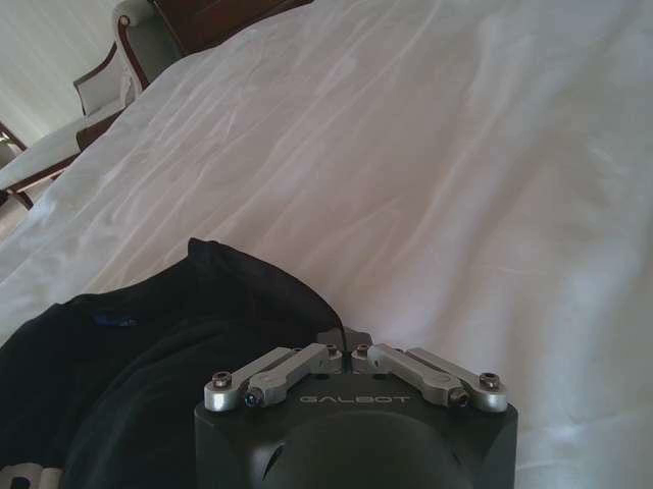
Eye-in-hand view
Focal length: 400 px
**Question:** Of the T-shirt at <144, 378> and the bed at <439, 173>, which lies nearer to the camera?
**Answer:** The T-shirt

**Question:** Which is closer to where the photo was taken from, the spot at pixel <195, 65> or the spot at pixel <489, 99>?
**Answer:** The spot at pixel <489, 99>

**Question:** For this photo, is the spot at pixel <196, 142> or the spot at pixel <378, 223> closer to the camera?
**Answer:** The spot at pixel <378, 223>

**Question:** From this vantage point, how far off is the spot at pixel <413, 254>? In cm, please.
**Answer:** Approximately 28cm

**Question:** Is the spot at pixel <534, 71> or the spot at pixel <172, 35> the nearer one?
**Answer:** The spot at pixel <534, 71>

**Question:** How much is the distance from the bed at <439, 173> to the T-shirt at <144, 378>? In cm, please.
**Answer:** Approximately 26cm

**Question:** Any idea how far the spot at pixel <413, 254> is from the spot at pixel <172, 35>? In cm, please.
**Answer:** Approximately 293cm

